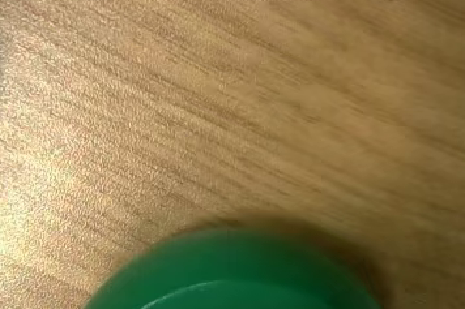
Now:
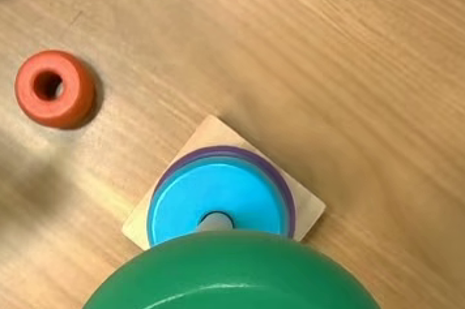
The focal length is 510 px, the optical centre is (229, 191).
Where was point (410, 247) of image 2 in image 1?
out of view
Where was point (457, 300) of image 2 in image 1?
out of view
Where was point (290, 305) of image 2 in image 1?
moved
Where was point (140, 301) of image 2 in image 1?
moved
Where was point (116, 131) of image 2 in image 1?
out of view
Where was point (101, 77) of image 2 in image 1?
out of view
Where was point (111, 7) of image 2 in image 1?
out of view
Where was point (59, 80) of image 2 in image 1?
out of view
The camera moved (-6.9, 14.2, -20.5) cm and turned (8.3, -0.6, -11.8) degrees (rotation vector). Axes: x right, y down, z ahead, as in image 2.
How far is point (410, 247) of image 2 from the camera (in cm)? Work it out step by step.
In image 1: out of view, so can't triangulate
Depth by eye ≈ 30.2 cm
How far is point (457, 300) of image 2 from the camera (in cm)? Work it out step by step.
In image 1: out of view, so can't triangulate
Depth by eye ≈ 30.2 cm
